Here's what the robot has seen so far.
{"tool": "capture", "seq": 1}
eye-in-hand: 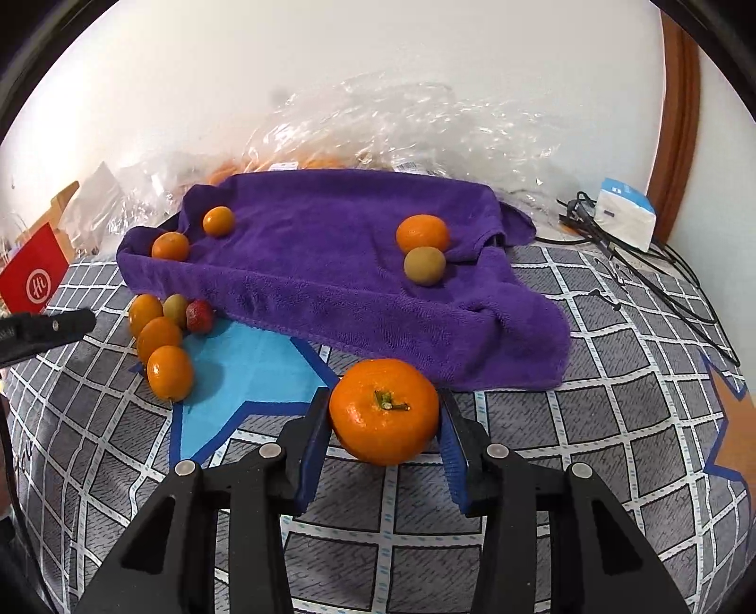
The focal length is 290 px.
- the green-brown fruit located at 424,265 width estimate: 28 mm
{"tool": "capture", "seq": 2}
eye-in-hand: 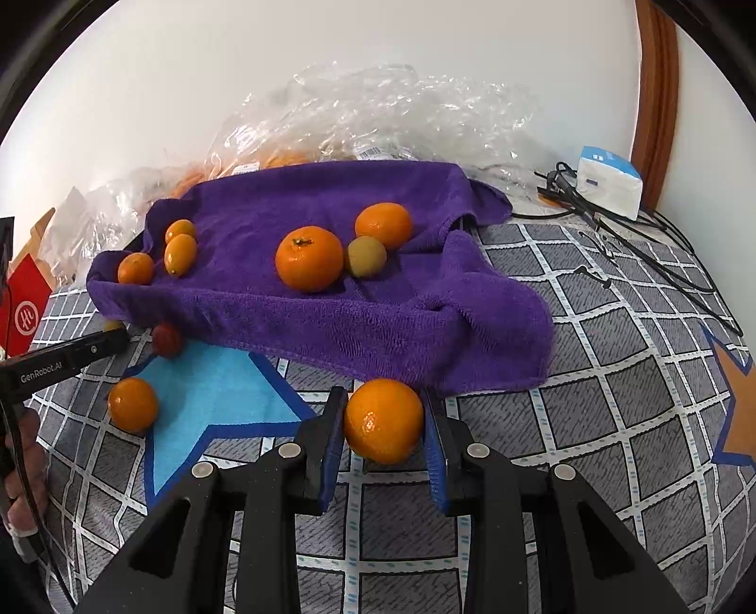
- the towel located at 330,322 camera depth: 126 mm
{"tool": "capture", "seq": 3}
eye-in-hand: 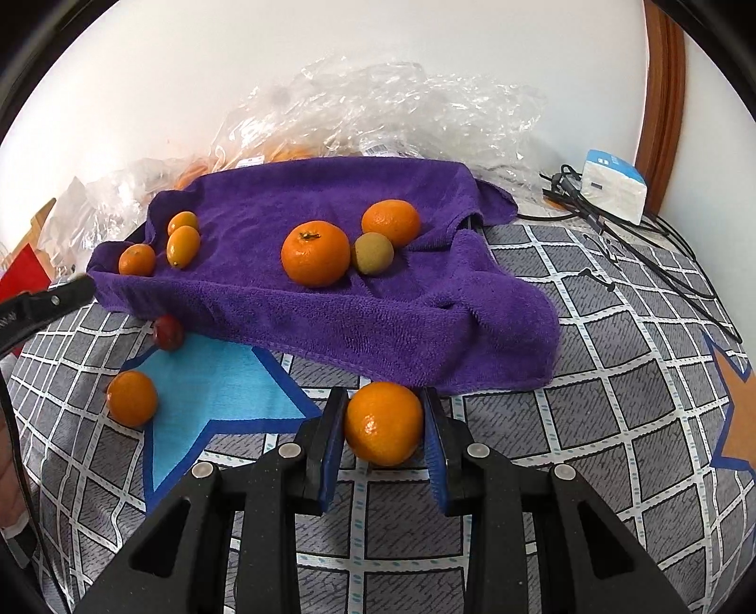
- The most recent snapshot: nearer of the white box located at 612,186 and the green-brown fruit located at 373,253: the green-brown fruit
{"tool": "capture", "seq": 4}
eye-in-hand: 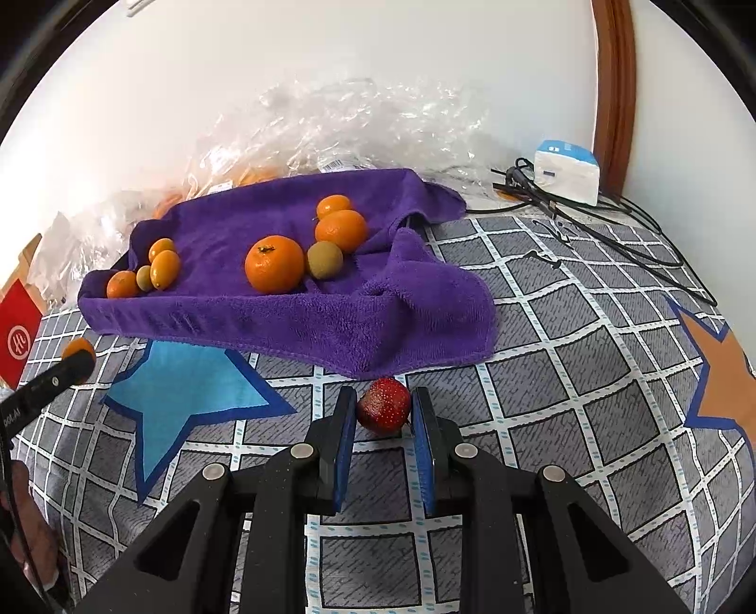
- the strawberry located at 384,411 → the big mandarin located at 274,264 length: 118 mm
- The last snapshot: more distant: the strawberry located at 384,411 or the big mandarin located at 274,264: the big mandarin
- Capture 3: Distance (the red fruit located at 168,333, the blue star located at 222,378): 53 mm
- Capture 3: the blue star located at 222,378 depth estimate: 141 mm
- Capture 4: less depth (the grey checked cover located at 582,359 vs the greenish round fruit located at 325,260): the grey checked cover
